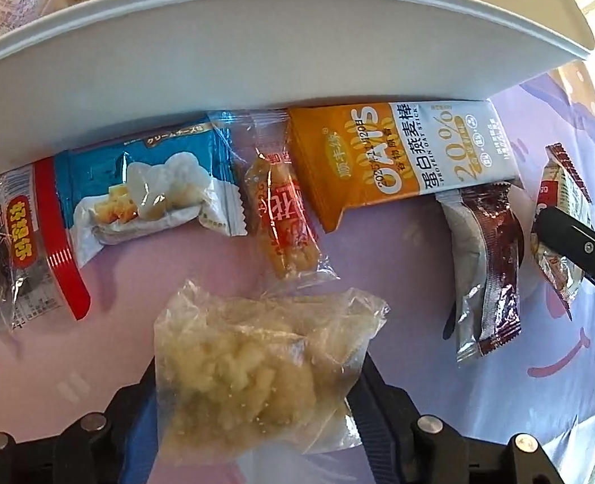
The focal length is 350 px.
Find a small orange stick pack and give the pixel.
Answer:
(282,223)

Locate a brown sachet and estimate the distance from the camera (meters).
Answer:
(484,270), 0.140 meters

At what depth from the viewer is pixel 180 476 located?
0.415ft

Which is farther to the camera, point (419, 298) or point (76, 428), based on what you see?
point (419, 298)

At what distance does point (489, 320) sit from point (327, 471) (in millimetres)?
105

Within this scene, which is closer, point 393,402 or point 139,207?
point 393,402

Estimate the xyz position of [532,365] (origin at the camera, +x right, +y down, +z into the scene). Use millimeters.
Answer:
(148, 71, 170)

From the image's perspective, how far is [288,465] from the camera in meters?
0.14

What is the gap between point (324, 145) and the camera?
0.13 metres

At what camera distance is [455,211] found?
0.468 feet

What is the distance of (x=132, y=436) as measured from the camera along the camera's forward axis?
6.6 cm

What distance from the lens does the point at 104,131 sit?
0.11 m

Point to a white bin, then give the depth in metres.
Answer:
(169, 55), 0.078 metres

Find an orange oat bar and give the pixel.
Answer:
(394,156)

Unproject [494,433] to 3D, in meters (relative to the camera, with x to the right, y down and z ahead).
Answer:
(0.123, 0.110, 0.162)

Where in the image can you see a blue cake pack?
[151,190]

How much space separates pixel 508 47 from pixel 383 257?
0.10 meters

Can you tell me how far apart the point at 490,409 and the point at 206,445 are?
159 mm

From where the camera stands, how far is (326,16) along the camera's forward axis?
75 millimetres

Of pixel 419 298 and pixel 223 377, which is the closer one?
pixel 223 377

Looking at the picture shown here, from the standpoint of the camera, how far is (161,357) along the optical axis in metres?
0.09
